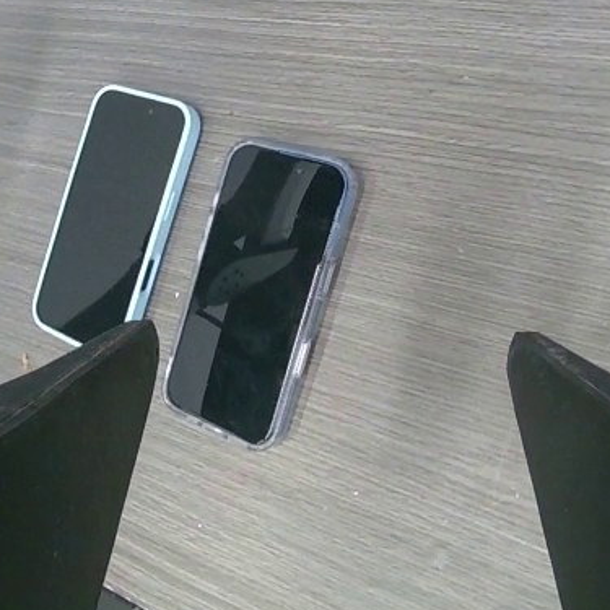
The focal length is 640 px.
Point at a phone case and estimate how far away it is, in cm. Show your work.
Pixel: (335, 239)
Opposite edges: (221, 433), (300, 150)
Apparent size = sqrt((300 - 221)^2 + (433 - 150)^2) = 294 px
True size: about 15.0 cm
Distance = focal length * true size / apparent size = 640 * 15.0 / 294 = 32.7 cm
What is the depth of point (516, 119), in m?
0.290
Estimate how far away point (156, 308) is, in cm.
36.0
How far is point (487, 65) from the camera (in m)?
0.297
